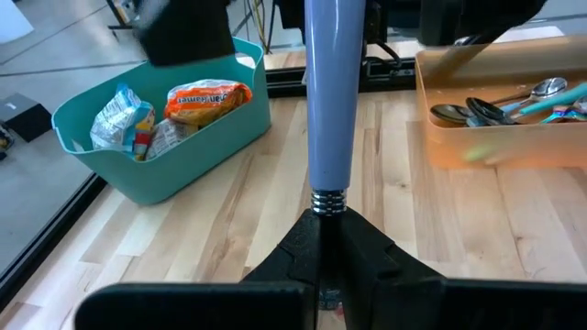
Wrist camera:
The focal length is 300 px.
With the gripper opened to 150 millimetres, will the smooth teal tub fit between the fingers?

No

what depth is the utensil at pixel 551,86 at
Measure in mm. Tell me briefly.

396 millimetres from the camera.

